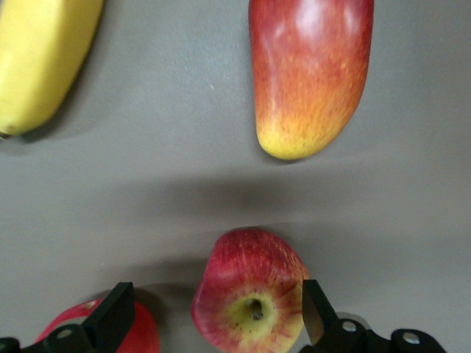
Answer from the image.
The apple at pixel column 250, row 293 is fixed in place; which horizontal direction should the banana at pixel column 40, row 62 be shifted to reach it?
Right

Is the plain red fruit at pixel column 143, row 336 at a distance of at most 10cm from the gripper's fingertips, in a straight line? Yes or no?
Yes

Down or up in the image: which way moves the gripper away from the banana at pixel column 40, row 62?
Down

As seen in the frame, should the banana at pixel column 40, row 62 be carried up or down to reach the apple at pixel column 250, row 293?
Down

